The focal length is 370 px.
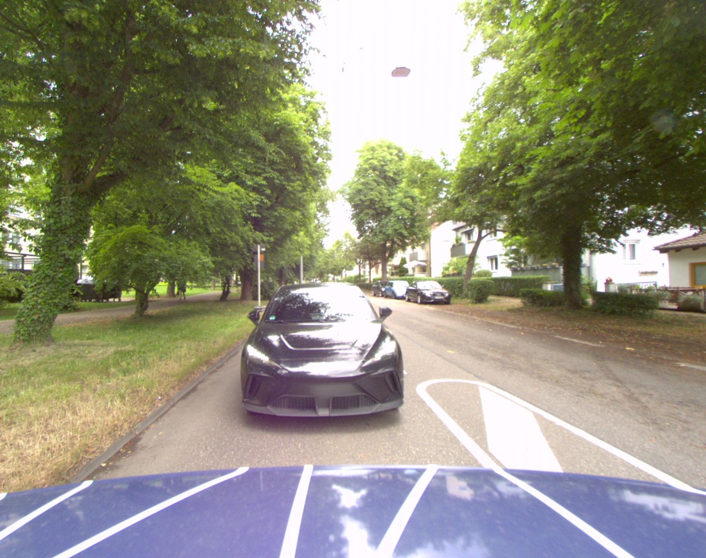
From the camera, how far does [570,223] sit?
12.4 m

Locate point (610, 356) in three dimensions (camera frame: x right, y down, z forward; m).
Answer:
(5.13, 1.58, 8.16)

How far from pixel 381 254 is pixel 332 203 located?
17143 millimetres

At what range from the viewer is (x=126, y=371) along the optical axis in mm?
5442

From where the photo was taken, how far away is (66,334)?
9042 mm

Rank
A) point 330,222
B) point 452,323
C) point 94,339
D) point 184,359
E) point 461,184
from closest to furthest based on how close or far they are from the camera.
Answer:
point 184,359, point 94,339, point 452,323, point 461,184, point 330,222

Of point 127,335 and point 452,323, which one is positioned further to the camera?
point 452,323

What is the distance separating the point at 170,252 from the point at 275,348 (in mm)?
8286

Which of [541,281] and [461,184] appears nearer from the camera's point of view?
[461,184]

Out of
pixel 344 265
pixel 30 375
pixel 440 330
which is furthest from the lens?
pixel 344 265

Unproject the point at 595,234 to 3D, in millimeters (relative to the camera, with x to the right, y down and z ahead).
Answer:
(9698, -1820, 16374)

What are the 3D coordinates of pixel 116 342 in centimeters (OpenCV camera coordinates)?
(-553, 148, 793)

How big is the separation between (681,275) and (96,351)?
76.2 feet

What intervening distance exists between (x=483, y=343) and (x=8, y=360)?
985 centimetres

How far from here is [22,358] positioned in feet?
18.4

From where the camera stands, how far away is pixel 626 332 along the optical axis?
11.4 meters

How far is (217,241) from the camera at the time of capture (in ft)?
49.9

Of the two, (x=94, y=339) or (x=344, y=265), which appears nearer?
(x=94, y=339)

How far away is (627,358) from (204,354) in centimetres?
839

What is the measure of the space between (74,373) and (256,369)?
369cm

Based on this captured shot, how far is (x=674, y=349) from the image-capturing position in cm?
911

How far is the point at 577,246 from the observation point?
14.4 m

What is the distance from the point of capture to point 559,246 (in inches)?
574
